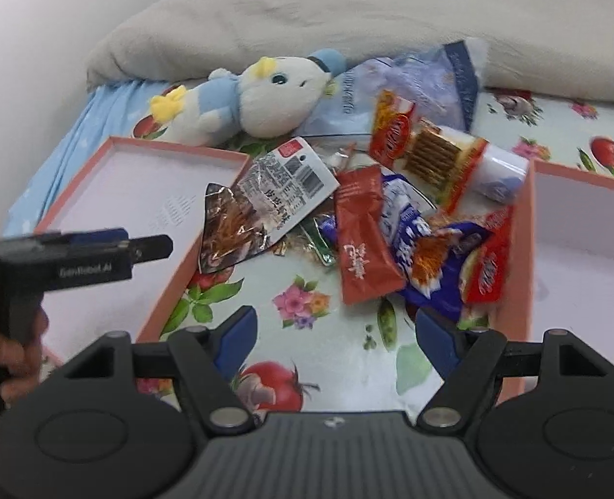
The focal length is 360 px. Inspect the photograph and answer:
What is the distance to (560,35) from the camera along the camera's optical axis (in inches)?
16.50

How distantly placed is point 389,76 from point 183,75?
438 mm

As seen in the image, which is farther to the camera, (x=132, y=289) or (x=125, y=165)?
(x=125, y=165)

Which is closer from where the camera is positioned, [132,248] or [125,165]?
[132,248]

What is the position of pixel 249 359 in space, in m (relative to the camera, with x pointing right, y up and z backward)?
(-0.057, -0.108, -0.339)

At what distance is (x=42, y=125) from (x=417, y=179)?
1.232 metres

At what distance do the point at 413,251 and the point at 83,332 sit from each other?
399mm

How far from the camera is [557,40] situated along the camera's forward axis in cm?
41.4

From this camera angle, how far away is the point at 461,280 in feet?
1.110

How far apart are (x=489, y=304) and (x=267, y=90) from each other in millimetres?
363

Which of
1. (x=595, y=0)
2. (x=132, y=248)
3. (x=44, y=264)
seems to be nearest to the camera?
(x=44, y=264)

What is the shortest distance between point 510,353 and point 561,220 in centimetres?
30.7

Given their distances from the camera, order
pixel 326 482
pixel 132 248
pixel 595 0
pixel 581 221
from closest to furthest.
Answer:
pixel 326 482 < pixel 132 248 < pixel 581 221 < pixel 595 0

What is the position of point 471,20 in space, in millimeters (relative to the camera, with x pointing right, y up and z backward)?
(267, 378, -467)

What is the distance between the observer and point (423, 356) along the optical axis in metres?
0.312

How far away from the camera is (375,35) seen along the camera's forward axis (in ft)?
1.598

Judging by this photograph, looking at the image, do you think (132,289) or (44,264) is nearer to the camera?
(44,264)

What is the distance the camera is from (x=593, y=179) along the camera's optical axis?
0.813 feet

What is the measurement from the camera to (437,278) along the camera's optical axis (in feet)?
1.057

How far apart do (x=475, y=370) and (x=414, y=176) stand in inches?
14.46

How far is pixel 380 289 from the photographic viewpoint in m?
0.320

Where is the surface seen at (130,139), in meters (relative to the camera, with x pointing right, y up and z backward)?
(-0.302, 0.179, -0.541)

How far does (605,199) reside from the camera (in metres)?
0.254
